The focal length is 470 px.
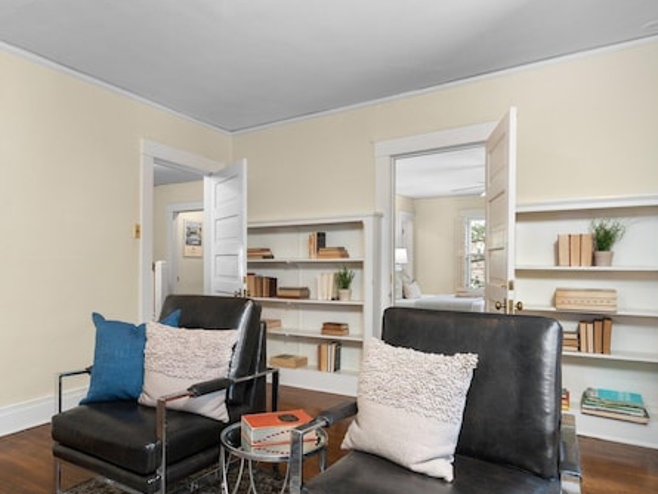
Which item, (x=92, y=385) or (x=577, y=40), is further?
(x=577, y=40)

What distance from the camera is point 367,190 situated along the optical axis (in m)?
4.33

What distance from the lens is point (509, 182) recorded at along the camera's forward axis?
2781 millimetres

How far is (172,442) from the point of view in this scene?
1700 millimetres

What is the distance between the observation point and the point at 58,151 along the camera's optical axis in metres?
3.31

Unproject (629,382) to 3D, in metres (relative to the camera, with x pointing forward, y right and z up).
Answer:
(3.29, 1.99, -0.92)

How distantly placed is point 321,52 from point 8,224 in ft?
7.99

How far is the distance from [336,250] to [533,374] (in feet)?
8.99

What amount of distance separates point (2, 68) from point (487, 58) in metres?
3.33

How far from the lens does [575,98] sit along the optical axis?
3500 mm

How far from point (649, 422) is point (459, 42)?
2718 millimetres

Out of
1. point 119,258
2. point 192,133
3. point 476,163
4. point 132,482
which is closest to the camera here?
point 132,482

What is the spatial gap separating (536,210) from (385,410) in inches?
94.1

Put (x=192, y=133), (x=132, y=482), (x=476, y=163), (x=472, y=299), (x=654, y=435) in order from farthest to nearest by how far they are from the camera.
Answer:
(x=472, y=299), (x=476, y=163), (x=192, y=133), (x=654, y=435), (x=132, y=482)

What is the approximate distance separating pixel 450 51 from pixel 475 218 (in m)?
6.27

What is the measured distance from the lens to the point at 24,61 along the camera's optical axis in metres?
3.11

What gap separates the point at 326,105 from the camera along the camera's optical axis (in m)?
4.39

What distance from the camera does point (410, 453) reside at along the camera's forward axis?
1485 millimetres

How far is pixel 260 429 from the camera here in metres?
1.61

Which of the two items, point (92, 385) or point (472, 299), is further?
point (472, 299)

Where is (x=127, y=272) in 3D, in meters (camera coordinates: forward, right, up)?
(3.78, -1.70, -0.22)

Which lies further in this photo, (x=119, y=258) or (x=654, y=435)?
(x=119, y=258)

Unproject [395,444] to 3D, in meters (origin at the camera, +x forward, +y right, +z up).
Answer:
(1.52, 0.21, -0.65)
